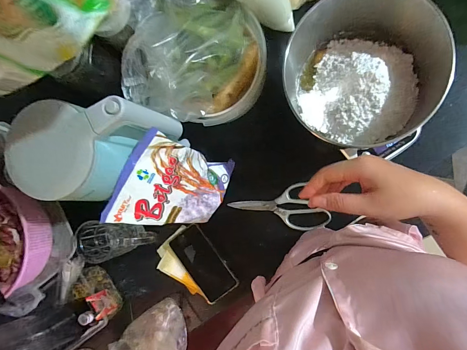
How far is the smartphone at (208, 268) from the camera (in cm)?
58.3
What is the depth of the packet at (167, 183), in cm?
49.1
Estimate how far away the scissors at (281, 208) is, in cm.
55.9
